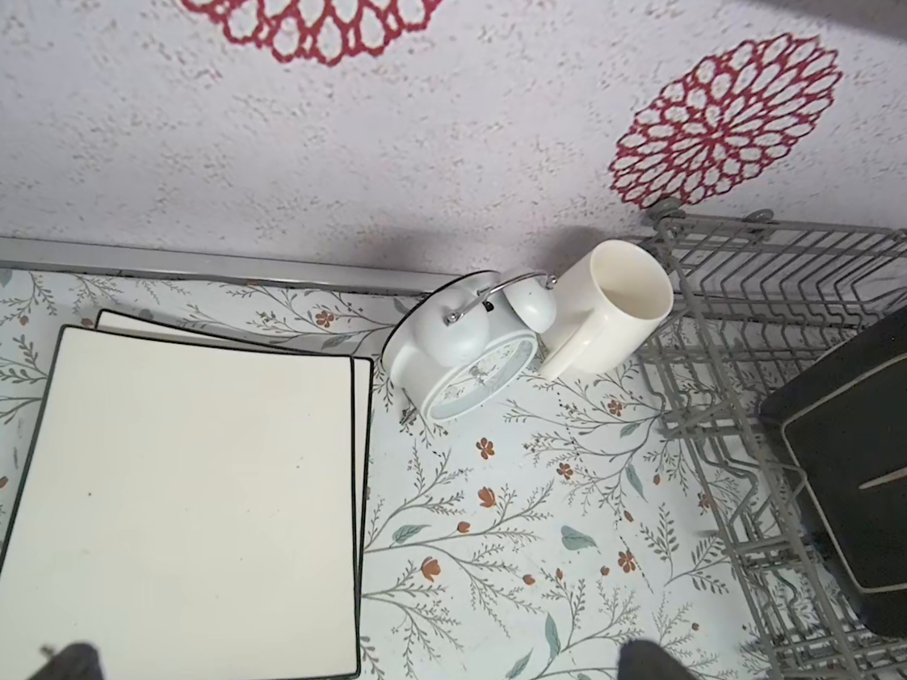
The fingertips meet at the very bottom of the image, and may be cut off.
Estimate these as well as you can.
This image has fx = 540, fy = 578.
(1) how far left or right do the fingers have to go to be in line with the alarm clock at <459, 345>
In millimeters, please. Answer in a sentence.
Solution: The lateral move that lines the hand up with the alarm clock at <459, 345> is 52 mm to the right.
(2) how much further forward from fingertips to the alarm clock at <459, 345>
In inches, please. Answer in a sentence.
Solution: The gripper's remaining advance to be level with the alarm clock at <459, 345> is 9.8 in.
